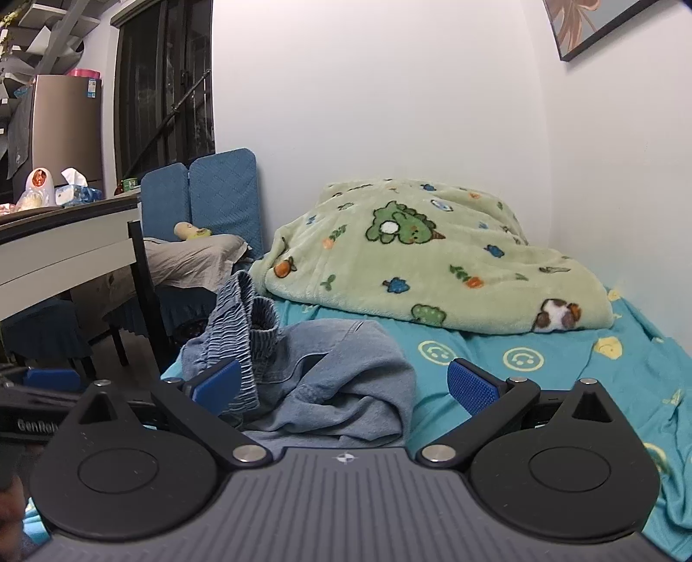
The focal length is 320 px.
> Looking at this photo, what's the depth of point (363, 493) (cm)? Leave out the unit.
4.6
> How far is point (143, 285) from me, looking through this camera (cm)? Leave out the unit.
78.5
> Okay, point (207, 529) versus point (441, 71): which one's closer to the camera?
point (207, 529)
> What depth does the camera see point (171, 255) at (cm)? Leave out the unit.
99.0
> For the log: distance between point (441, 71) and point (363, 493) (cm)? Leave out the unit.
139.2
